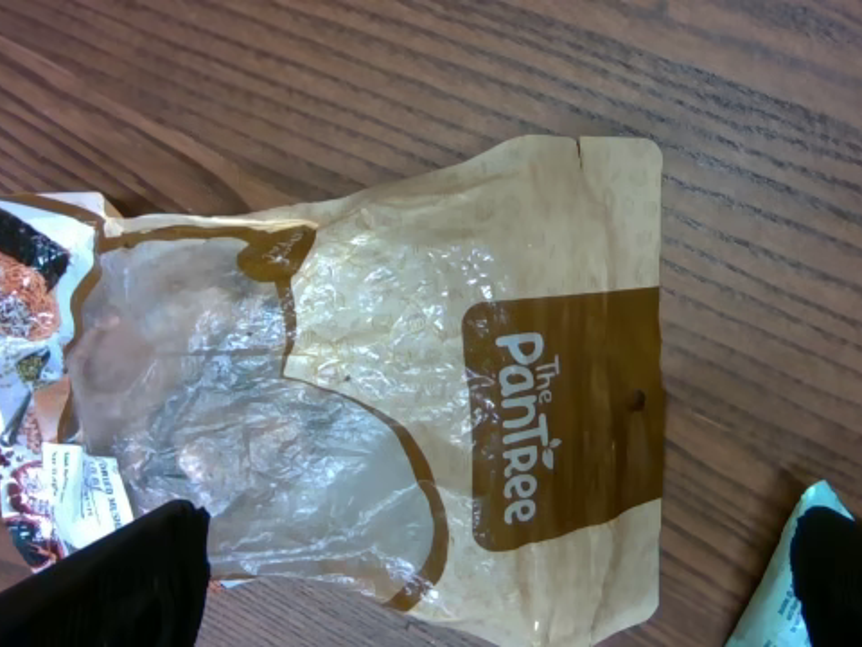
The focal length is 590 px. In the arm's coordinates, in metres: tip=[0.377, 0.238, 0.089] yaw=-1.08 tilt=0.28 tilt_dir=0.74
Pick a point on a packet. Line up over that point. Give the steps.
Packet: pixel (352, 367)
Going straight down, the gripper lands at: (530, 414)
Error right in the image ≈ -0.048 m
Error up in the image ≈ 0.012 m
Image right, in the arm's axes = (cos(yaw), sin(yaw)) = (cos(-1.08), sin(-1.08)) = (0.471, -0.882)
Image up, in the arm's axes = (-sin(yaw), cos(yaw)) = (0.882, 0.471)
Move = error right × image right + error up × image up = -0.048 × (0.471, -0.882) + 0.012 × (0.882, 0.471) = (-0.012, 0.048) m
Target = tip + move = (0.377, 0.238) + (-0.012, 0.048) = (0.365, 0.286) m
Distance to move = √((-0.012)² + 0.048²) = 0.049 m
Lined up to begin with (within 0.02 m)? 0.049 ≥ 0.02, so no
